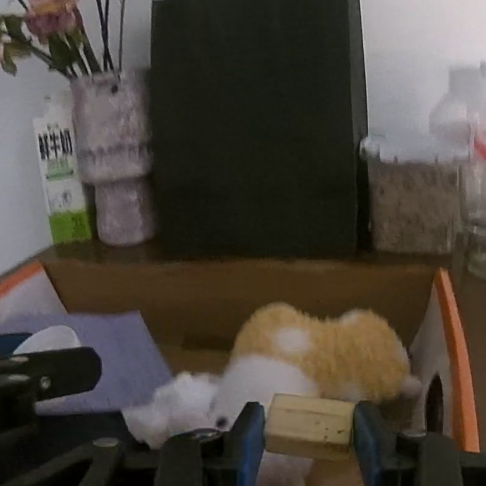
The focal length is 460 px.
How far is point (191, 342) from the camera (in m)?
0.354
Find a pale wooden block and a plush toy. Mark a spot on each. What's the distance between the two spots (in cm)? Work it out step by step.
Pale wooden block: at (302, 425), depth: about 13.6 cm
Plush toy: at (354, 359), depth: about 25.0 cm
Offset across the image: about 2.8 cm
Depth offset = 25.0 - 13.6 = 11.4 cm
Total distance = sqrt(offset across the image^2 + depth offset^2) = sqrt(2.8^2 + 11.4^2) = 11.7 cm
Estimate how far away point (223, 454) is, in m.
0.097
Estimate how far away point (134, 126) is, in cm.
53.1
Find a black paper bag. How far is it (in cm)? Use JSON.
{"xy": [258, 76], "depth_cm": 46.1}
